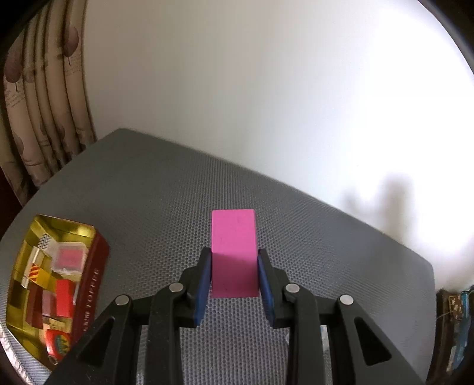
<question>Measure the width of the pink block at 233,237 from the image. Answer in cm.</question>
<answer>2.8 centimeters.</answer>
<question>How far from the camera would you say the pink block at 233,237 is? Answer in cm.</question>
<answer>12.0 centimeters.</answer>
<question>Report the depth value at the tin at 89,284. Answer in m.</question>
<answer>0.163 meters.</answer>
